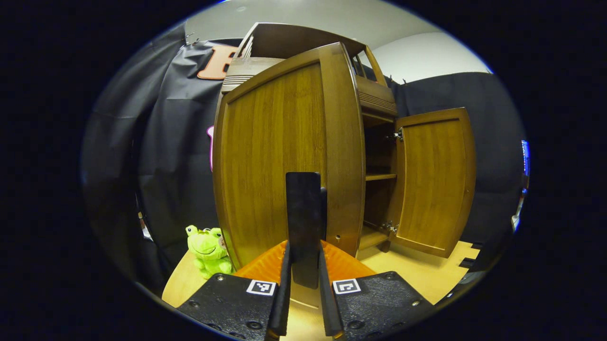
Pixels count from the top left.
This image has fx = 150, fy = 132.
Camera distance of the green frog plush located at (207, 248), in centimeters?
31.5
Looking at this photo, is point (371, 217) or point (351, 137) farther from where the picture was taken?
point (371, 217)
Compute the depth of point (224, 147) in camera coordinates. (Unit: centimeters)
24.7
Distance of point (337, 117) from the lens, in centimeters?
12.4
What's the depth to point (316, 228), in centimeters?
10.7
How much distance separates the camera from point (326, 190), in centimeters?
13.7
